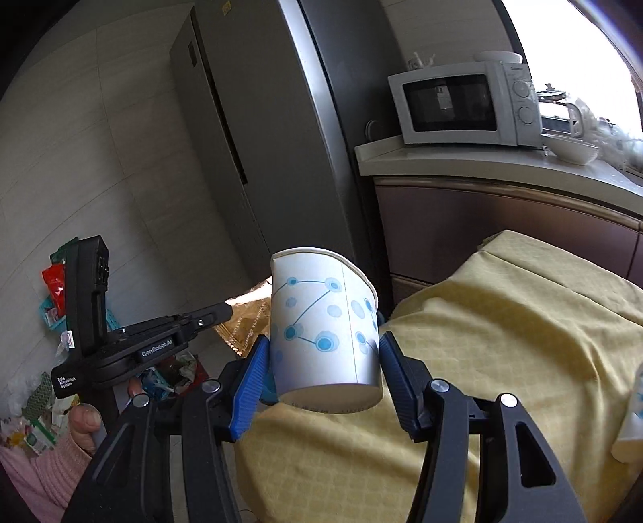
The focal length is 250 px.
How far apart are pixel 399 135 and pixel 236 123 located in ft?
1.895

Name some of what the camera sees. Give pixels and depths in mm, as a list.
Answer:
- yellow-clothed table (523, 342): 164 mm
- paper cup (322, 326): 106 mm

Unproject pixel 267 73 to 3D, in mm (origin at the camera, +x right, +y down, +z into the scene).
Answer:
(-156, -577, 502)

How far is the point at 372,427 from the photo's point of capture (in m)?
0.159

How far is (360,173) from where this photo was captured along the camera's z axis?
0.644 meters

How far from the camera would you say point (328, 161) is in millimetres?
582

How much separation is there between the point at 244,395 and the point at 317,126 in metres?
0.617

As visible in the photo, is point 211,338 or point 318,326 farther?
point 211,338

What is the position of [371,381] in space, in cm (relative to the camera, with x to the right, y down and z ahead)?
(2.0, 4.3, 9.5)

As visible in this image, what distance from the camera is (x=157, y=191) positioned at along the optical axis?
1.019 meters

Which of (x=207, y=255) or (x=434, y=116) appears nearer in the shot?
(x=434, y=116)

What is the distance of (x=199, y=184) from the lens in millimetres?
1165

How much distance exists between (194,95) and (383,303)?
1.242m

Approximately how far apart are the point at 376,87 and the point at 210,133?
0.731m

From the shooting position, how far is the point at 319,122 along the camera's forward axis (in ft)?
1.714

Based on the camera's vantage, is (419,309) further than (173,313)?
No

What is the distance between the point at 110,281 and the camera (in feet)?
3.068

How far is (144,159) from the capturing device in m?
0.916
